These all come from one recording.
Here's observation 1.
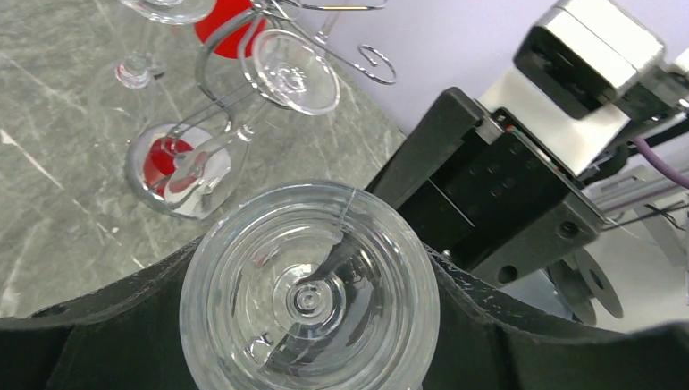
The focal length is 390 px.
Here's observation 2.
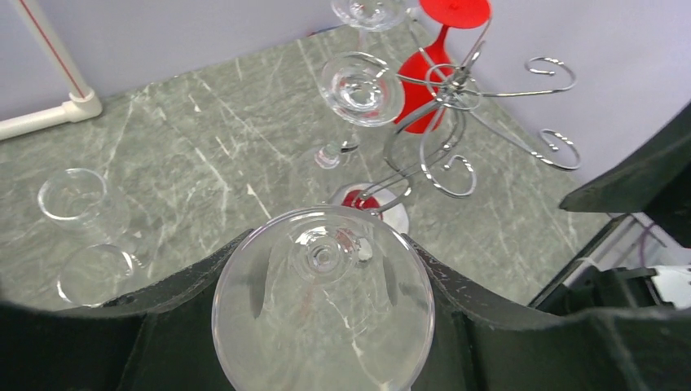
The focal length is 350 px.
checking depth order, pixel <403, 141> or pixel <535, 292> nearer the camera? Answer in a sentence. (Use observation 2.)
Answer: Pixel <535, 292> is nearer the lens.
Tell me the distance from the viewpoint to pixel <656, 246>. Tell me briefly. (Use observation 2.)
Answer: Maybe 715 millimeters.
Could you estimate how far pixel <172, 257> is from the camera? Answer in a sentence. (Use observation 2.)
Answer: The depth is 510 millimeters.
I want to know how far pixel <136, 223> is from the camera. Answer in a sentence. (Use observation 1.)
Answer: It's about 484 millimeters away.
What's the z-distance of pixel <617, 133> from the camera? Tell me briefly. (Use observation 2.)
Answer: About 690 millimeters.
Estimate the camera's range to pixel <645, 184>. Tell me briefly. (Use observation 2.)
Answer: Close to 241 millimeters.
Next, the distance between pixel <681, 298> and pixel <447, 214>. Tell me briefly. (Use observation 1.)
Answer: Straight line: 1199 millimeters.
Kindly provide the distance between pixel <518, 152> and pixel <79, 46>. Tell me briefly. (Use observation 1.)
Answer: 621 millimeters or so.
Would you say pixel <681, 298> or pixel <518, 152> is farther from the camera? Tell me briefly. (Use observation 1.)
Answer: Pixel <681, 298>, by depth.
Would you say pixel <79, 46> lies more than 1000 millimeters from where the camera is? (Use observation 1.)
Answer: No
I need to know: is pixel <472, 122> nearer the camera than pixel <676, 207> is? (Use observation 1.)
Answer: Yes
